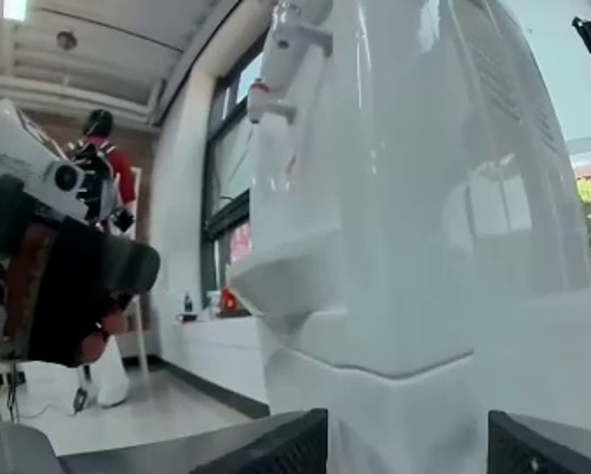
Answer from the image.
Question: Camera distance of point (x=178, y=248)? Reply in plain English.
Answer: Close to 210.1 cm.

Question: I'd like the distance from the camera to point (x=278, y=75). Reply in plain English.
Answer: Depth: 32.8 cm.

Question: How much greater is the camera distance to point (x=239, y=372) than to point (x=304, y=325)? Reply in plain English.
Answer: Point (x=239, y=372) is 87.8 cm farther back.

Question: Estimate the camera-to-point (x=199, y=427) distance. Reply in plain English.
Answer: The depth is 90.7 cm.

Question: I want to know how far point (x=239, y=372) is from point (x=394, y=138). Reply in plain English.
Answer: 109.5 cm

